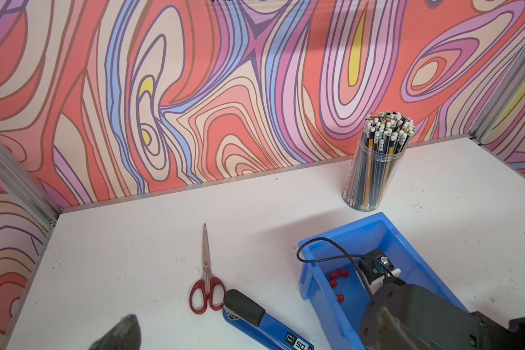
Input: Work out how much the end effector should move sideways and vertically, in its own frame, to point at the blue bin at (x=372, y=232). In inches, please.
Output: Shift 7.6 inches right and 5.8 inches down.
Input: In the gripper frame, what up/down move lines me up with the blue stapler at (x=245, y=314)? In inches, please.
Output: Go 8.5 inches down.
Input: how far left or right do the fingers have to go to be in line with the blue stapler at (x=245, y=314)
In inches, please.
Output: Just about 0.6 inches left.
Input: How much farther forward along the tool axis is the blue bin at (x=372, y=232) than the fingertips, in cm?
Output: About 26.5 centimeters along the axis.
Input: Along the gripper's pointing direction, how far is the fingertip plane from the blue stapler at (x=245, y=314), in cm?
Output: Approximately 17.3 centimeters.
